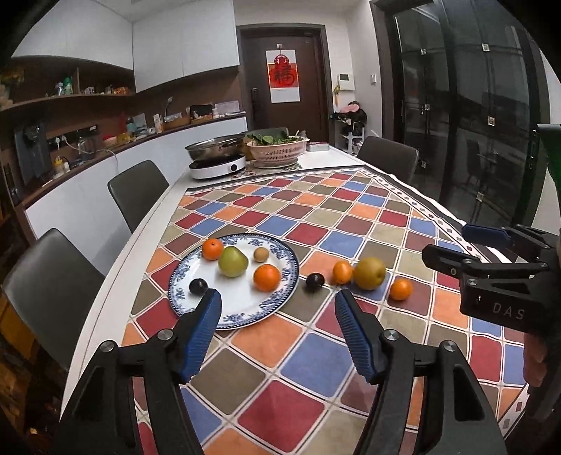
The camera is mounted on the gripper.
- If the picture were rotated 90 degrees to the left, would the yellow pear @ (369, 273) sit above or below the green pear @ (232, 261)?
Options: below | above
- above
- When swapping the yellow pear @ (369, 273) and the green pear @ (232, 261), which object travels toward the left of the frame: the yellow pear @ (369, 273) or the green pear @ (232, 261)?
Options: the green pear | the yellow pear
- the yellow pear
